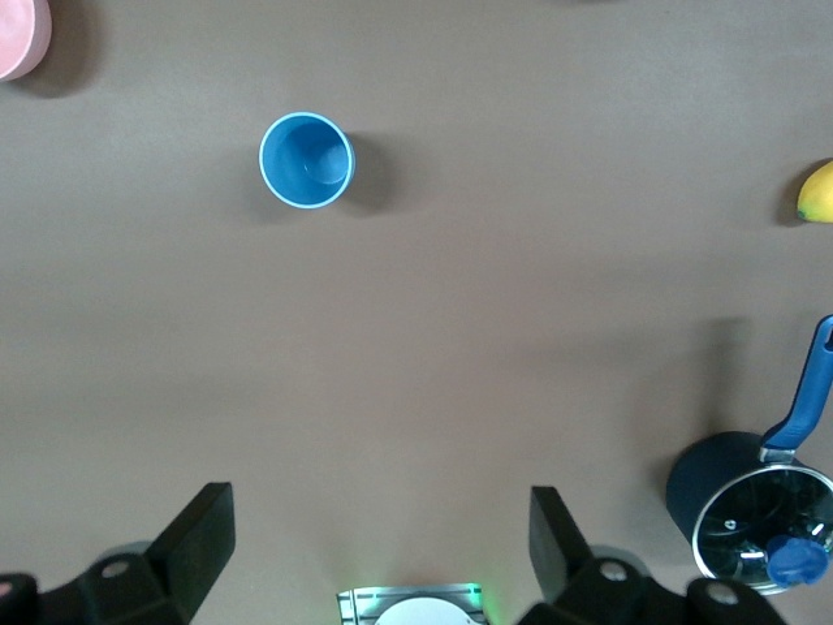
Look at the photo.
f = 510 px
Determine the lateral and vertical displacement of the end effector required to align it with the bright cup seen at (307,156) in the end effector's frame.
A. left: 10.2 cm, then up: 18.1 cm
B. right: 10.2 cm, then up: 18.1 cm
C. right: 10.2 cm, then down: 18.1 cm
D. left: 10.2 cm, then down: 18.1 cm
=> A.
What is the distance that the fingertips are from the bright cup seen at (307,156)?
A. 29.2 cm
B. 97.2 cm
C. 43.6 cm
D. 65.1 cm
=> C.
